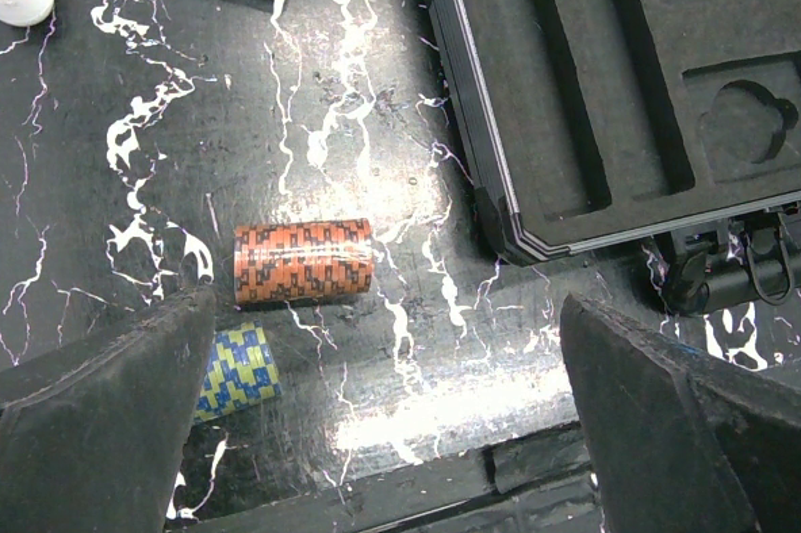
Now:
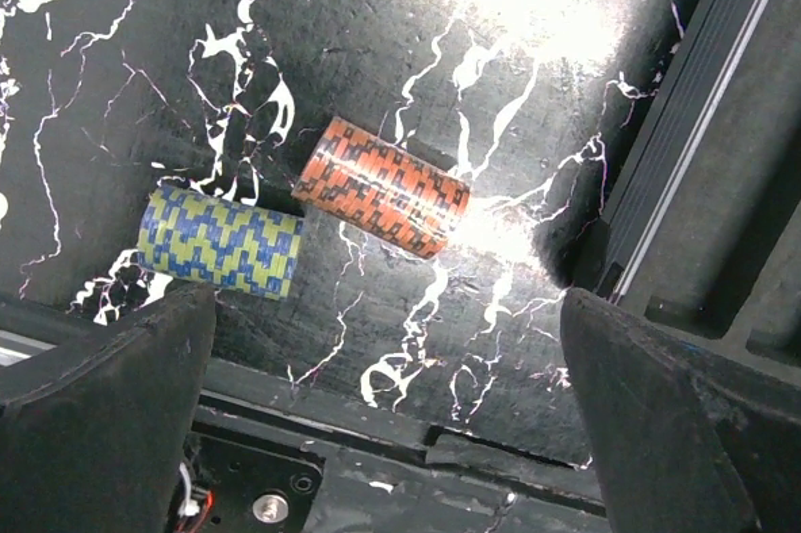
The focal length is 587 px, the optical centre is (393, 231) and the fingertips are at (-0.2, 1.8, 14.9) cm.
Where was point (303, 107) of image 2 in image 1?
[214, 244]
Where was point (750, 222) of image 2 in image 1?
[569, 125]
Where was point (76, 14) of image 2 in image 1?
[4, 274]
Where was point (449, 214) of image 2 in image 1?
[361, 238]
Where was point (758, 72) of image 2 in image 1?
[488, 29]
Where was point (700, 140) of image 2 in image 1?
[486, 86]
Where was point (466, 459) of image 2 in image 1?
[534, 471]
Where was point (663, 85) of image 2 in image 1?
[450, 86]
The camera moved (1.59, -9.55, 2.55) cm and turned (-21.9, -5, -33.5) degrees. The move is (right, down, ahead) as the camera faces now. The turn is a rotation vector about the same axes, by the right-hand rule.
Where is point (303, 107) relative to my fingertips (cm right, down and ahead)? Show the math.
In image 1: (214, 244)
Lens distortion: small
Without the rotation = (214, 244) rotated by (21.9, 5, 33.5) degrees = (344, -72)
Parallax in y = -72 - 107 = -179 px
Pixels from centre = -72 - 231 = -303 px
Depth = (focal length * move down - pixels from centre * move ahead) / parallax = (587 * (-9.55) - (-303) * 2.55) / (-179) = (-5605.85 - (-772.65)) / (-179) = -4833.2 / (-179) = 27.0 cm
Right of the camera = (x - centre x) * depth / focal length = (303 - 393) * 27.0 / 587 = -4.1 cm
Down from the camera = (y - centre y) * depth / focal length = (107 - 231) * 27.0 / 587 = -5.7 cm
Offset = (right, down, depth) - fingertips = (-4.1, -5.7, 27.0) - (-0.2, 1.8, 14.9) = (-3.9, -7.5, 12.1) cm
Between the fingers? no
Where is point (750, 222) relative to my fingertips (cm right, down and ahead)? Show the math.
In image 1: (569, 125)
Lens distortion: small
Without the rotation = (569, 125) rotated by (21.9, 5, 33.5) degrees = (753, 28)
Parallax in y = 28 - 222 = -194 px
Pixels from centre = 28 - 231 = -203 px
Depth = (focal length * move down - pixels from centre * move ahead) / parallax = (587 * (-9.55) - (-203) * 2.55) / (-194) = (-5605.85 - (-517.65)) / (-194) = -5088.2 / (-194) = 26.2 cm
Right of the camera ~ 16.1 cm
Down from the camera ~ -0.4 cm
Offset = (right, down, depth) - fingertips = (16.1, -0.4, 26.2) - (-0.2, 1.8, 14.9) = (16.3, -2.2, 11.3) cm
Between the fingers? no
